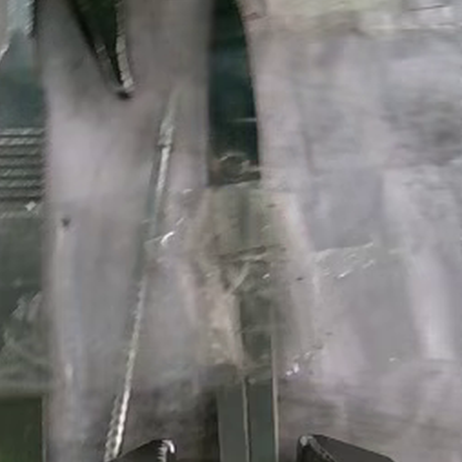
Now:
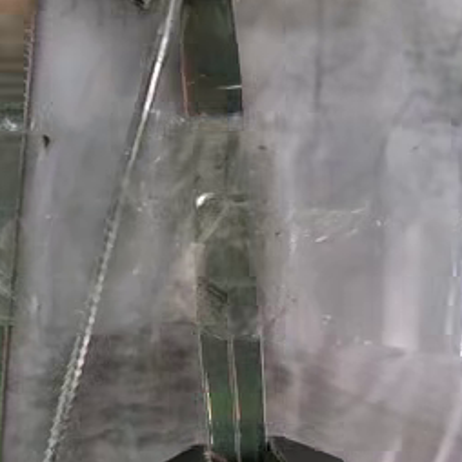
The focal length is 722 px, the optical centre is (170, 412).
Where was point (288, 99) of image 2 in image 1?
[285, 165]
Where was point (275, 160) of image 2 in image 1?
[285, 216]
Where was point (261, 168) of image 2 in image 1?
[273, 222]
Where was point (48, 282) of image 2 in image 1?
[78, 346]
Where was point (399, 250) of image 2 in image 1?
[416, 273]
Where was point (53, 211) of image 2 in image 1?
[77, 281]
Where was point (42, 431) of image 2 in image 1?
out of view
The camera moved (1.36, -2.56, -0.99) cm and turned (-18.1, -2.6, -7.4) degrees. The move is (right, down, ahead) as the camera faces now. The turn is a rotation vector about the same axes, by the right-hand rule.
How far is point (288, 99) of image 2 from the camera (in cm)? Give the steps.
Match in image 1: (285, 165)
Lens distortion: small
Corrected for the turn = (285, 165) rotated by (18.1, 2.6, 7.4) degrees = (397, -111)
Parallax in y = -111 - 99 = -210 px
Pixels from centre = -111 - 412 = -523 px
Depth = (focal length × move down - pixels from centre × move ahead) / parallax = (722 × (-2.56) - (-523) × (-0.99)) / (-210) = (-1848.32 - 517.77) / (-210) = -2366.09 / (-210) = 11.3 cm
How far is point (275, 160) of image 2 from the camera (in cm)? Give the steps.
Match in image 1: (285, 216)
Lens distortion: small
Corrected for the turn = (285, 216) rotated by (18.1, 2.6, 7.4) degrees = (384, -42)
Parallax in y = -42 - 160 = -202 px
Pixels from centre = -42 - 412 = -454 px
Depth = (focal length × move down - pixels from centre × move ahead) / parallax = (722 × (-2.56) - (-454) × (-0.99)) / (-202) = (-1848.32 - 449.46) / (-202) = -2297.78 / (-202) = 11.4 cm
